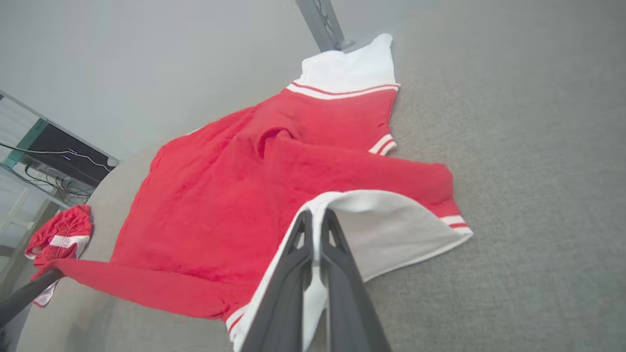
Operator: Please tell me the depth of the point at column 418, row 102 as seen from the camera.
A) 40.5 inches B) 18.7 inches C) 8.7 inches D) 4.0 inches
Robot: C)
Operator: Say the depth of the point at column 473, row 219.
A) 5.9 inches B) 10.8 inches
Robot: A)
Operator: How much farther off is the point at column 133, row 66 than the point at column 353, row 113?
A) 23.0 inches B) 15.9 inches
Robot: B)
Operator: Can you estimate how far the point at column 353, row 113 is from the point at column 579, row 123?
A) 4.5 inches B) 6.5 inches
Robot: B)
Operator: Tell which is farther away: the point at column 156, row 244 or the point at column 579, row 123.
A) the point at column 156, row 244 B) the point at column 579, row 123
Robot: A)
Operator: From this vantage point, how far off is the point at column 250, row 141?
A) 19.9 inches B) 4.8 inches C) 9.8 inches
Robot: C)
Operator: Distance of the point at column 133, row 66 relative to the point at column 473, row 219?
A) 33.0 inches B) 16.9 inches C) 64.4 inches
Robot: A)
